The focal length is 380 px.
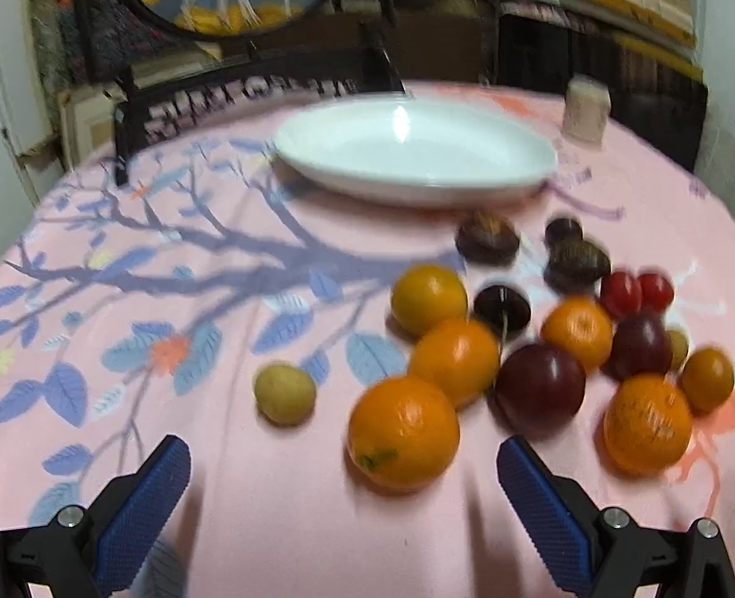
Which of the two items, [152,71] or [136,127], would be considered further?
[152,71]

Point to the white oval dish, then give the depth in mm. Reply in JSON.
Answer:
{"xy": [416, 151], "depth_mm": 345}

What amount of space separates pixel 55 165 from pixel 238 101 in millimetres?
1198

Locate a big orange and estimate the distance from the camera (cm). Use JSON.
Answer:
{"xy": [402, 432], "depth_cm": 11.3}

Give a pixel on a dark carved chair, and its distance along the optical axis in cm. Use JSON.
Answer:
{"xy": [250, 90], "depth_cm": 42.3}

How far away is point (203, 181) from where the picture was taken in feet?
1.041

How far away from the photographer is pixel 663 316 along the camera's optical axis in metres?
0.197

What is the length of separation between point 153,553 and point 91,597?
88 mm

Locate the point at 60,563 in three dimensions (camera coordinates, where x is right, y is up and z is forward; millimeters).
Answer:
(-58, -49, 40)

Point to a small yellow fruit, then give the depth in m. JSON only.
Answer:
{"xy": [284, 393], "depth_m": 0.142}

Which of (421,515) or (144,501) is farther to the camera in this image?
(421,515)

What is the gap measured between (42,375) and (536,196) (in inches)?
15.42

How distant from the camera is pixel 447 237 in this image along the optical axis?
24.8 cm

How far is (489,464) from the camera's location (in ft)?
0.448

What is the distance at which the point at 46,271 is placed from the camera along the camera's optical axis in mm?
236

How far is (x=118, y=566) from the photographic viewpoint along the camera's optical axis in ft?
0.172

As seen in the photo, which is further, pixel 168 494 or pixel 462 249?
pixel 462 249

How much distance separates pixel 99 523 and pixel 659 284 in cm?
28.6

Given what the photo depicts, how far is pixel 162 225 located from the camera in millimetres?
269

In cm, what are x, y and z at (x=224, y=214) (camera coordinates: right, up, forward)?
(-10.8, 6.7, 27.2)

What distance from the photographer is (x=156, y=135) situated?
0.396 metres
